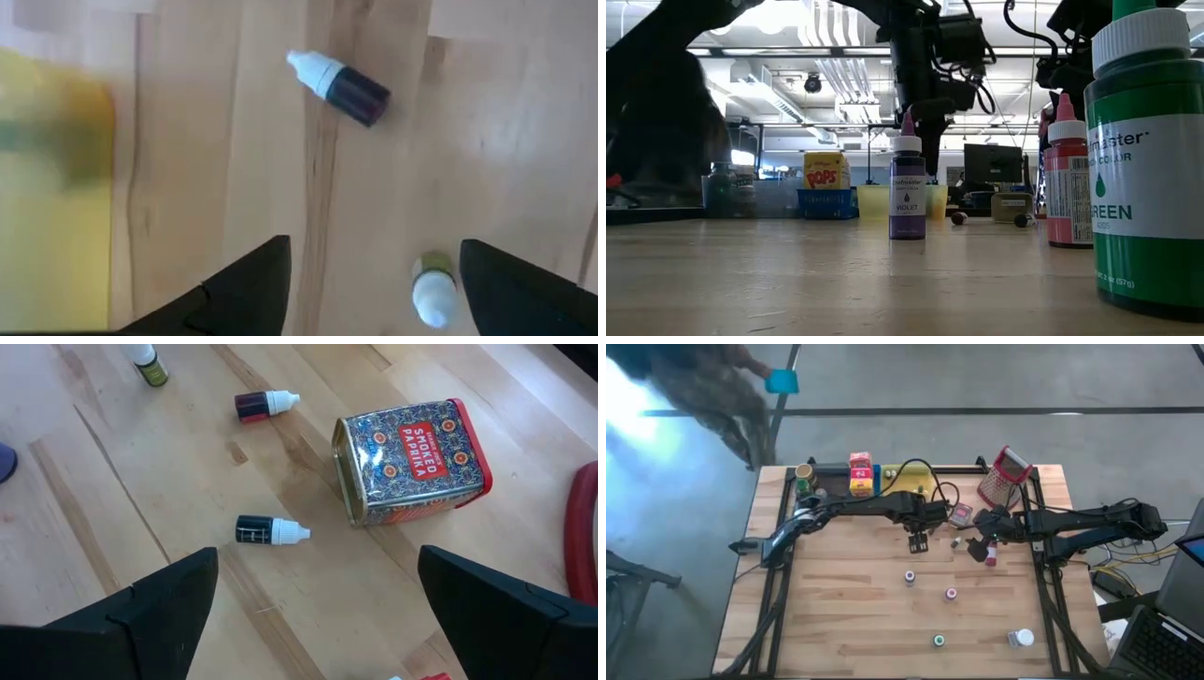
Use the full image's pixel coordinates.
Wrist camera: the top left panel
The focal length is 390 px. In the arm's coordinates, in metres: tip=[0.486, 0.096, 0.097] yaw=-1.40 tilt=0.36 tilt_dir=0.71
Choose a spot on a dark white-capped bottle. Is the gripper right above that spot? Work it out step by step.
Dark white-capped bottle: at (341, 85)
Spot straight below the gripper: (394, 218)
Error right in the picture ≈ -0.021 m
Error up in the picture ≈ 0.059 m
Picture right, in the arm's axes = (cos(yaw), sin(yaw)) = (cos(-1.40), sin(-1.40)) = (0.170, -0.985)
Picture up, in the arm's axes = (-sin(yaw), cos(yaw)) = (0.985, 0.170)
Move = error right × picture right + error up × picture up = -0.021 × (0.170, -0.985) + 0.059 × (0.985, 0.170) = (0.055, 0.031) m
Goal = tip + move = (0.486, 0.096) + (0.055, 0.031) = (0.541, 0.127) m
Distance to move = √(0.055² + 0.031²) = 0.063 m
Lined up (within 0.02 m)? 0.063 ≥ 0.02, so no
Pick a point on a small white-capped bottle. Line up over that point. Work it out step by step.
Small white-capped bottle: at (430, 292)
Spot straight below the gripper: (394, 218)
Error right in the picture ≈ 0.016 m
Error up in the picture ≈ -0.025 m
Picture right, in the arm's axes = (cos(yaw), sin(yaw)) = (cos(-1.40), sin(-1.40)) = (0.170, -0.985)
Picture up, in the arm's axes = (-sin(yaw), cos(yaw)) = (0.985, 0.170)
Move = error right × picture right + error up × picture up = 0.016 × (0.170, -0.985) + (-0.025) × (0.985, 0.170) = (-0.022, -0.020) m
Goal = tip + move = (0.486, 0.096) + (-0.022, -0.020) = (0.464, 0.076) m
Distance to move = √((-0.022)² + (-0.020)²) = 0.030 m
Already lined up (within 0.02 m)? 0.030 ≥ 0.02, so no
